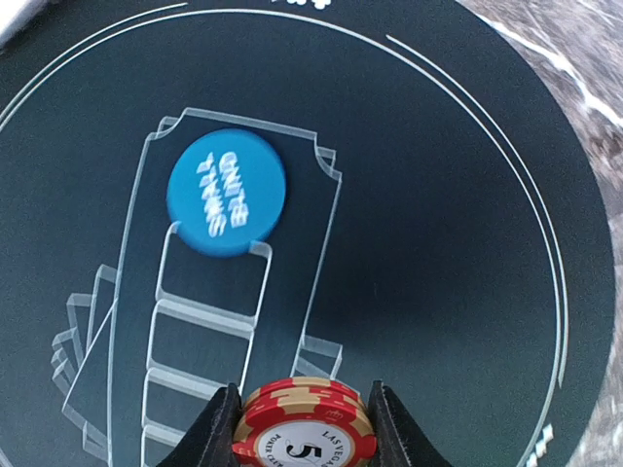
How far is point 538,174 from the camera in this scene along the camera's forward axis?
0.133 m

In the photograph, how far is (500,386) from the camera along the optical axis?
0.136 meters

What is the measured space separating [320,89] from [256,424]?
0.410 ft

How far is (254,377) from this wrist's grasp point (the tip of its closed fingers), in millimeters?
49

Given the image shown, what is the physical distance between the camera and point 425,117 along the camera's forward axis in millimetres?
132

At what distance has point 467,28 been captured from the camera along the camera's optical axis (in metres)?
0.131

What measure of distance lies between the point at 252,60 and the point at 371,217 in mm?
85

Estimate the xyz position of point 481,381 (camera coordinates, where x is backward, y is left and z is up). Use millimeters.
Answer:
(-136, -87, -72)

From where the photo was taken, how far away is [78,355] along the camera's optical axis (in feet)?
0.447

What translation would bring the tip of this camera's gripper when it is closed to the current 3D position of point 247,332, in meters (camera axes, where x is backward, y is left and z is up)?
(-0.042, 0.023, 0.011)

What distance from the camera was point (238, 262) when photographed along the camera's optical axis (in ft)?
0.440

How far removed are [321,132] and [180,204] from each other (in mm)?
65

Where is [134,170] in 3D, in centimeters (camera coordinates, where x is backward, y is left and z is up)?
(-13.3, 7.4, 2.8)

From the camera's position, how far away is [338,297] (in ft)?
0.441

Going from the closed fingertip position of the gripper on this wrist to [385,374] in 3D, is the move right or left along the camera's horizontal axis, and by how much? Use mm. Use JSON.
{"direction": "right", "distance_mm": 36}

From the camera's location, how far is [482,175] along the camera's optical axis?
13.3 centimetres

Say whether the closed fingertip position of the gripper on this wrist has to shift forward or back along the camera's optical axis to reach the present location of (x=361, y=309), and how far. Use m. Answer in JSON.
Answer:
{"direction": "forward", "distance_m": 0.041}

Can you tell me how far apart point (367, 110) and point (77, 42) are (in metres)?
0.158

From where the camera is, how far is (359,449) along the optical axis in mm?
70

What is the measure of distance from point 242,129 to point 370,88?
2.25 inches

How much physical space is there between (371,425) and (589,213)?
0.526ft

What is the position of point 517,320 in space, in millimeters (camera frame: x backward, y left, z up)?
(-135, -104, -42)
